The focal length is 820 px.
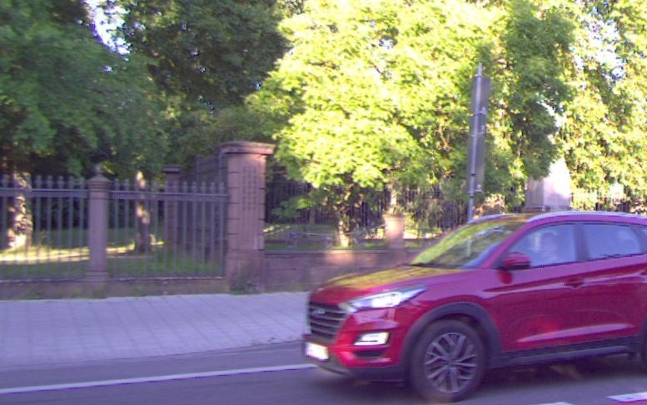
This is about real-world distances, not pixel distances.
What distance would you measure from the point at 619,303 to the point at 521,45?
1001 cm

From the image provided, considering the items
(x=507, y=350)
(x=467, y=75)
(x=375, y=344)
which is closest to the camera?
(x=375, y=344)

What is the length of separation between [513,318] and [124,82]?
1218 cm

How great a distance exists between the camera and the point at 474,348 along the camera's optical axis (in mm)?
7176

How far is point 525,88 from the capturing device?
16.5 metres

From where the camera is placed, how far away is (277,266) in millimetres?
16164

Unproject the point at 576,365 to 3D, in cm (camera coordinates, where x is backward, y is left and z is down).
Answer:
(-841, -268, 167)

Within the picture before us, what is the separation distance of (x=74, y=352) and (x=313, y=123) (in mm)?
6842

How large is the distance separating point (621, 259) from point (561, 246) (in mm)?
617

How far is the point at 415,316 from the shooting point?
276 inches

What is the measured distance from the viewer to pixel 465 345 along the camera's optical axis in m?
7.19

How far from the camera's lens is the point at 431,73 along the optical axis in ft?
53.0

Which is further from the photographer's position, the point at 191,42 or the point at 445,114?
the point at 191,42

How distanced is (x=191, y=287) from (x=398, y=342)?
9.16 m

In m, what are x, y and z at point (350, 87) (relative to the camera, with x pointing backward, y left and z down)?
(-15.50, -0.55, -2.06)

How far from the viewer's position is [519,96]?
659 inches

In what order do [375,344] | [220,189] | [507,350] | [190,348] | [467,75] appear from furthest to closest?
[220,189]
[467,75]
[190,348]
[507,350]
[375,344]

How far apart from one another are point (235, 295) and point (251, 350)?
446cm

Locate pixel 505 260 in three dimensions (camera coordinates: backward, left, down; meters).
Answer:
(-7.25, -1.65, 0.50)

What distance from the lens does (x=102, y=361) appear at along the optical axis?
32.3ft

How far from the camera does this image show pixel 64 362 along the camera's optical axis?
9.87 meters

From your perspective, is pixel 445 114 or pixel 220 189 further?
pixel 220 189

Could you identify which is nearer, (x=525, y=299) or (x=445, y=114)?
(x=525, y=299)
